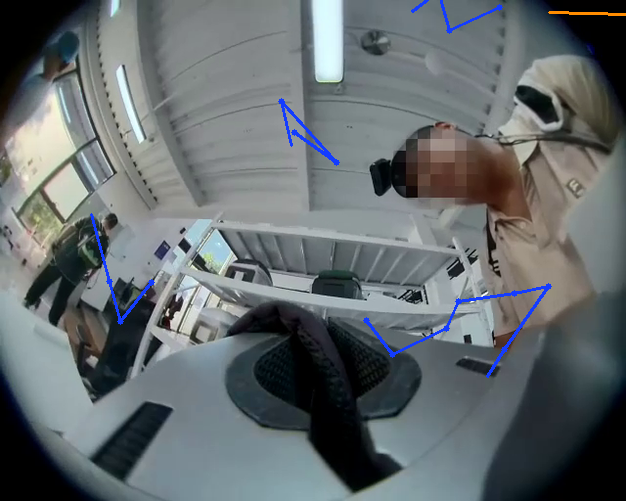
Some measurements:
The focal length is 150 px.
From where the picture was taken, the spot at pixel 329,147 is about 4.6 ft away.
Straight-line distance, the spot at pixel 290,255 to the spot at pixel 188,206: 8.4 ft.
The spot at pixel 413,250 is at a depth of 2.9 ft.
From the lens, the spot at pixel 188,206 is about 7.3 ft away.
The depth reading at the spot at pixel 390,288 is 4.4 ft.
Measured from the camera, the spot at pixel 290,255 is 4.0 ft away.
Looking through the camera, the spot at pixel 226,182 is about 6.4 ft away.
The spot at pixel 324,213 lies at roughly 6.3 ft from the camera.
